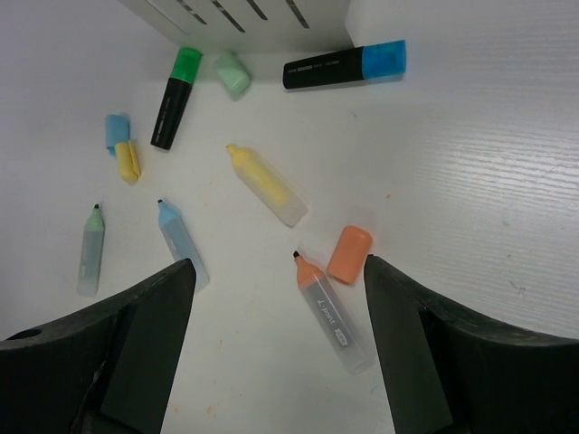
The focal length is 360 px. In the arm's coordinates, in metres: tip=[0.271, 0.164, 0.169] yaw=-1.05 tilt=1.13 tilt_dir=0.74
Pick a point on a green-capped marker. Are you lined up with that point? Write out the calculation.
Green-capped marker: pixel (179, 83)
Going straight down, the gripper lands at: (366, 278)
Offset right in the picture ≈ -0.173 m
Offset up in the picture ≈ 0.201 m
Picture right, in the arm's axes = (cos(yaw), sin(yaw)) = (cos(-1.05), sin(-1.05)) = (0.498, -0.867)
Picture up, in the arm's axes = (-sin(yaw), cos(yaw)) = (0.867, 0.498)
Move = offset right · picture right + offset up · picture up = -0.173 · (0.498, -0.867) + 0.201 · (0.867, 0.498) = (0.088, 0.250) m
Goal = tip + move = (0.271, 0.164) + (0.088, 0.250) = (0.359, 0.414) m
Length of the move = √(0.088² + 0.250²) = 0.265 m
Lined up (within 0.02 m)? 0.265 ≥ 0.02, so no
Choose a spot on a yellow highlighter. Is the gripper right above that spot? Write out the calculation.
Yellow highlighter: pixel (264, 181)
Going straight down, the gripper lands at: (366, 278)
Offset right in the picture ≈ -0.080 m
Offset up in the picture ≈ 0.085 m
Picture right, in the arm's axes = (cos(yaw), sin(yaw)) = (cos(-1.05), sin(-1.05)) = (0.498, -0.867)
Picture up, in the arm's axes = (-sin(yaw), cos(yaw)) = (0.867, 0.498)
Move = offset right · picture right + offset up · picture up = -0.080 · (0.498, -0.867) + 0.085 · (0.867, 0.498) = (0.034, 0.112) m
Goal = tip + move = (0.271, 0.164) + (0.034, 0.112) = (0.305, 0.276) m
Length of the move = √(0.034² + 0.112²) = 0.117 m
Lined up (within 0.02 m)? 0.117 ≥ 0.02, so no
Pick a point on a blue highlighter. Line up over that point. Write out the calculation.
Blue highlighter: pixel (378, 61)
Going straight down, the gripper lands at: (366, 278)
Offset right in the picture ≈ 0.026 m
Offset up in the picture ≈ 0.166 m
Picture right, in the arm's axes = (cos(yaw), sin(yaw)) = (cos(-1.05), sin(-1.05)) = (0.498, -0.867)
Picture up, in the arm's axes = (-sin(yaw), cos(yaw)) = (0.867, 0.498)
Move = offset right · picture right + offset up · picture up = 0.026 · (0.498, -0.867) + 0.166 · (0.867, 0.498) = (0.157, 0.060) m
Goal = tip + move = (0.271, 0.164) + (0.157, 0.060) = (0.428, 0.224) m
Length of the move = √(0.157² + 0.060²) = 0.168 m
Lined up before the move (within 0.02 m)? 0.168 ≥ 0.02, so no
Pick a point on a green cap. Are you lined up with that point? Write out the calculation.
Green cap: pixel (187, 61)
Going straight down, the gripper lands at: (366, 278)
Offset right in the picture ≈ -0.163 m
Offset up in the picture ≈ 0.224 m
Picture right, in the arm's axes = (cos(yaw), sin(yaw)) = (cos(-1.05), sin(-1.05)) = (0.498, -0.867)
Picture up, in the arm's axes = (-sin(yaw), cos(yaw)) = (0.867, 0.498)
Move = offset right · picture right + offset up · picture up = -0.163 · (0.498, -0.867) + 0.224 · (0.867, 0.498) = (0.113, 0.253) m
Goal = tip + move = (0.271, 0.164) + (0.113, 0.253) = (0.384, 0.417) m
Length of the move = √(0.113² + 0.253²) = 0.277 m
Lined up (within 0.02 m)? 0.277 ≥ 0.02, so no
